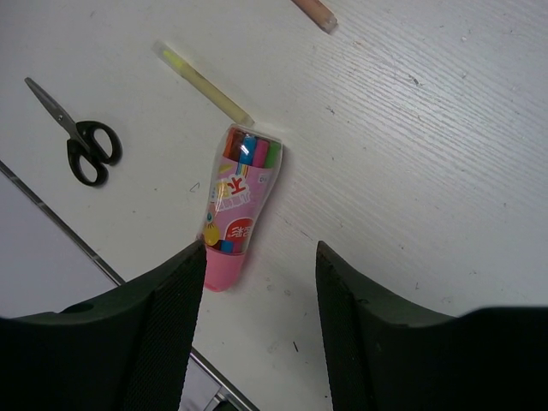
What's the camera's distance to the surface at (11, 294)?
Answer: 15.9 in.
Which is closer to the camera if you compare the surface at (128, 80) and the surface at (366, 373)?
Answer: The surface at (366, 373).
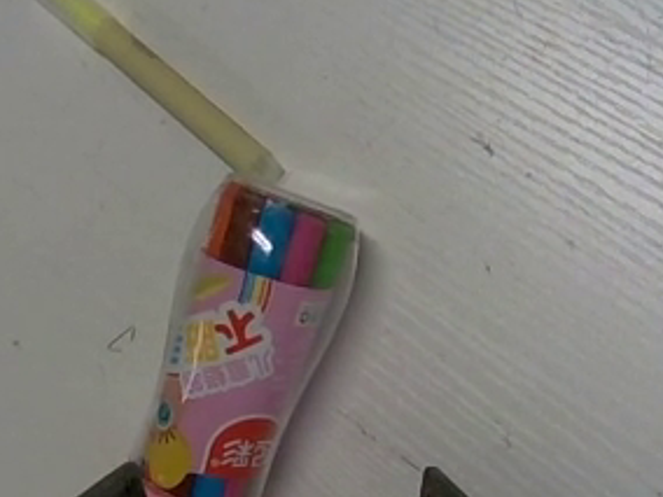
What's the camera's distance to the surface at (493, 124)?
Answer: 11.0 in.
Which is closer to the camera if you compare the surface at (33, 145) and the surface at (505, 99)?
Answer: The surface at (505, 99).
